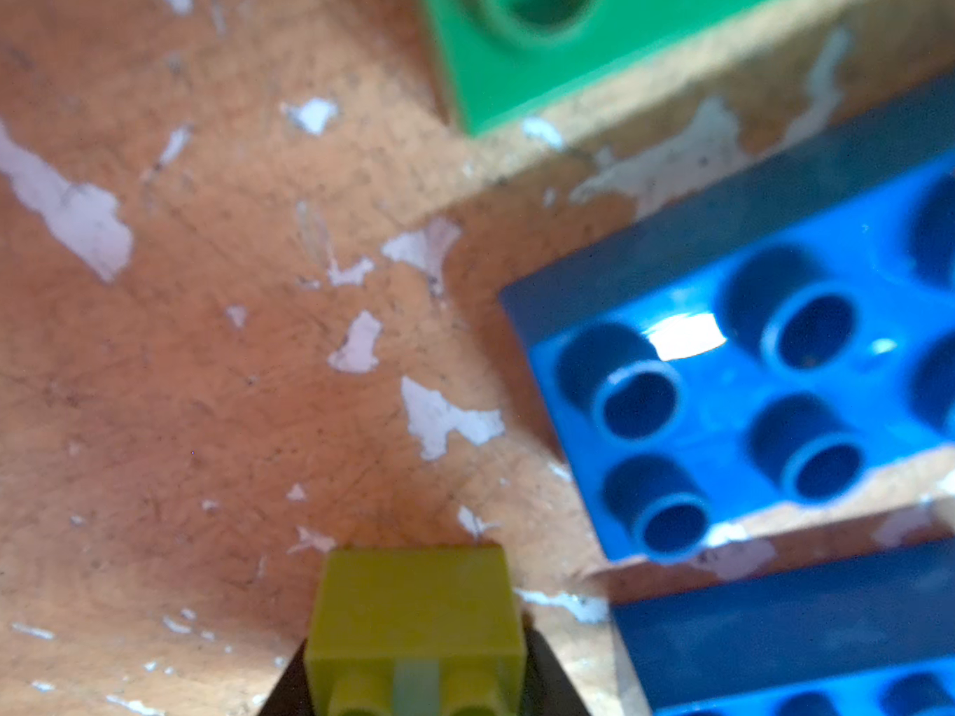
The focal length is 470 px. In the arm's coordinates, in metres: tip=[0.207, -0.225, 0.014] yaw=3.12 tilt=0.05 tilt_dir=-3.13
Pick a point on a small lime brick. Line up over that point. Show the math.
Small lime brick: pixel (412, 609)
Where the gripper would land: (422, 658)
Error right in the picture ≈ -0.003 m
Error up in the picture ≈ 0.026 m
Picture right, in the arm's axes = (cos(yaw), sin(yaw)) = (cos(3.12), sin(3.12)) = (-1.000, 0.022)
Picture up, in the arm's axes = (-sin(yaw), cos(yaw)) = (-0.022, -1.000)
Move = error right × picture right + error up × picture up = -0.003 × (-1.000, 0.022) + 0.026 × (-0.022, -1.000) = (0.002, -0.026) m
Goal = tip + move = (0.207, -0.225) + (0.002, -0.026) = (0.209, -0.251) m
Distance to move = √(0.002² + (-0.026)²) = 0.026 m
Already lined up (within 0.02 m)? 0.026 ≥ 0.02, so no
